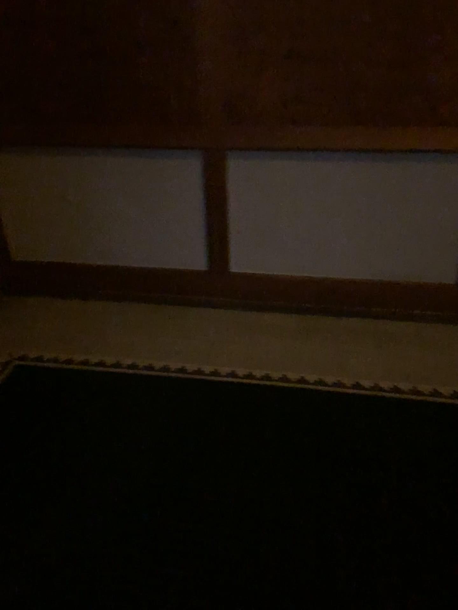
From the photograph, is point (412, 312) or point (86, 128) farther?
point (412, 312)

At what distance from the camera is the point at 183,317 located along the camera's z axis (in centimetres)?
277

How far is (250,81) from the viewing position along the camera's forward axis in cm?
224

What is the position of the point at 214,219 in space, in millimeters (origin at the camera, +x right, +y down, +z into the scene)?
(-68, -404, 2598)

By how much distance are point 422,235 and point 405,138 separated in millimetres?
489

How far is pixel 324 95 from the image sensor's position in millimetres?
2213

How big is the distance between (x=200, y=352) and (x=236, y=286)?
483 mm

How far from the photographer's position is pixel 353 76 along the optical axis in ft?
7.07

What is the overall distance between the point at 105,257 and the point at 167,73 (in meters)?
1.05

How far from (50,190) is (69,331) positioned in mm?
758

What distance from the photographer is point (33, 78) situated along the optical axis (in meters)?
2.41

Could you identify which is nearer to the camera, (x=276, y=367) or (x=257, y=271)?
(x=276, y=367)

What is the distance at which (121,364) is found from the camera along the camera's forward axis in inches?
94.8

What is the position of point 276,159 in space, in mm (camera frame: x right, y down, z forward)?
(231, -658, 2414)

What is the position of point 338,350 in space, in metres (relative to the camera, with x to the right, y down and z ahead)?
(0.54, 0.25, 2.46)

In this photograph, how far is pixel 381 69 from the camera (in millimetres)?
2121

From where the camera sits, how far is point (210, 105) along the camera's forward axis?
7.60 ft

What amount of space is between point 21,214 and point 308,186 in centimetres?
157

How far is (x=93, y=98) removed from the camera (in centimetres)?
240

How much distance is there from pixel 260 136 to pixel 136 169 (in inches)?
25.9

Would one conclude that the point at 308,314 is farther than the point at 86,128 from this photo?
Yes
